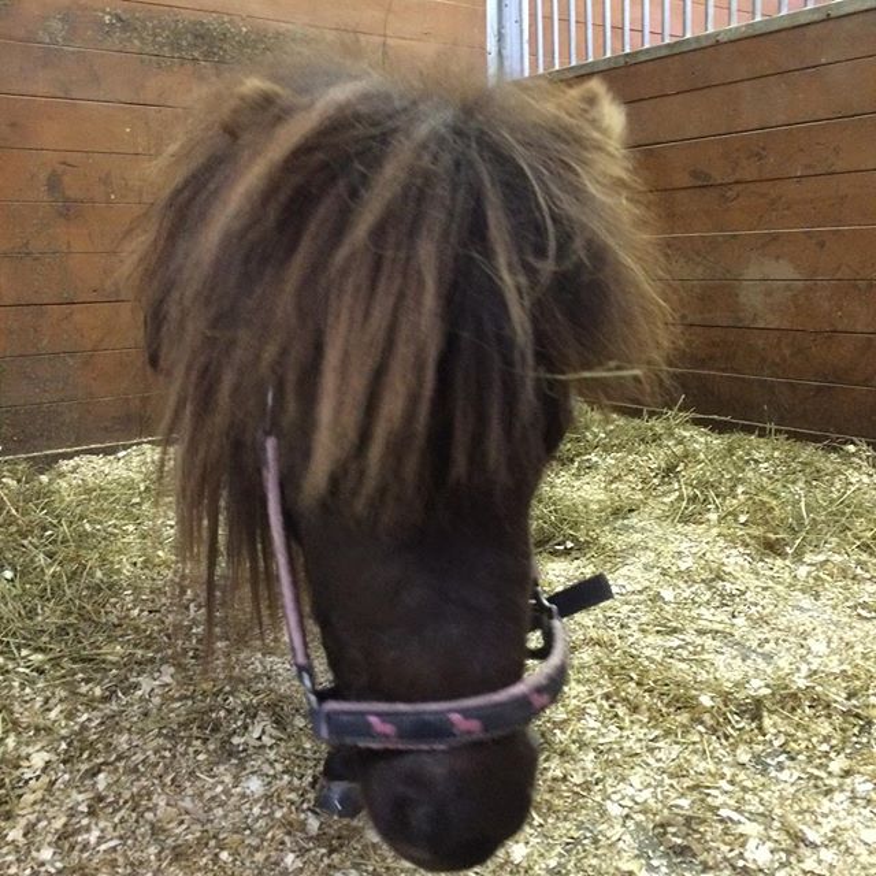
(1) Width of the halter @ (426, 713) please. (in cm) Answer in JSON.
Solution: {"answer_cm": 14.0}
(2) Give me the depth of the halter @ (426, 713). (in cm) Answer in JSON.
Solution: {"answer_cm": 65.2}
